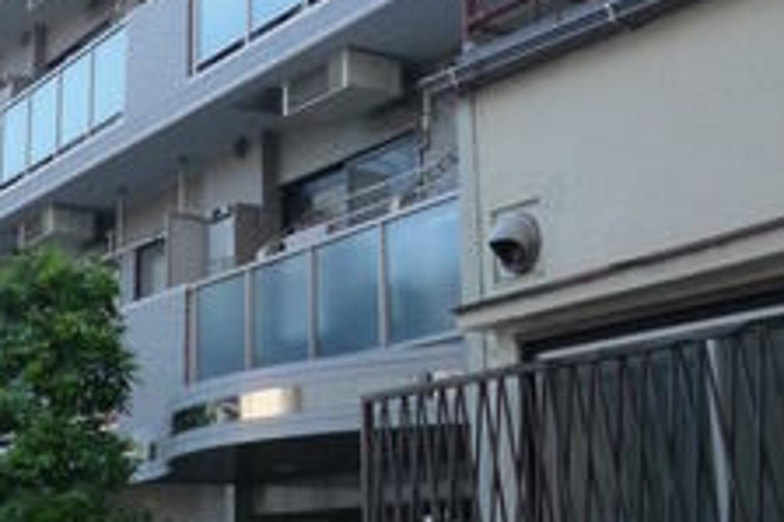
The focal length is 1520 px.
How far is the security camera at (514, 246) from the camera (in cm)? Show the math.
Endpoints: (516, 208), (515, 277)
True span ≈ 24.0 cm
Span in pixels = √((516 − 515)² + (277 − 208)²) = 69 px
Distance = focal length × true span / span in pixels = 1520 × 24.0 / 69 = 528.7 cm
